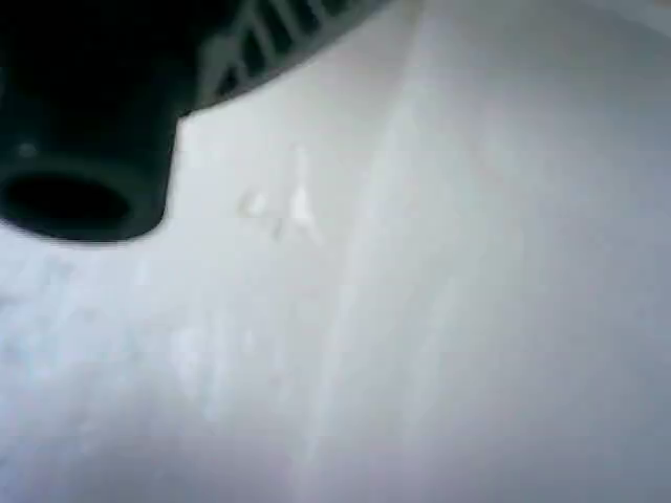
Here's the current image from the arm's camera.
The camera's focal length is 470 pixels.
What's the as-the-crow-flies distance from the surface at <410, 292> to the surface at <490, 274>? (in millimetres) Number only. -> 36
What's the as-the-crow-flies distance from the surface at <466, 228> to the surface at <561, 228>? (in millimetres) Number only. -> 41
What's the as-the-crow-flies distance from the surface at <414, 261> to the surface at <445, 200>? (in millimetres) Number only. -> 30
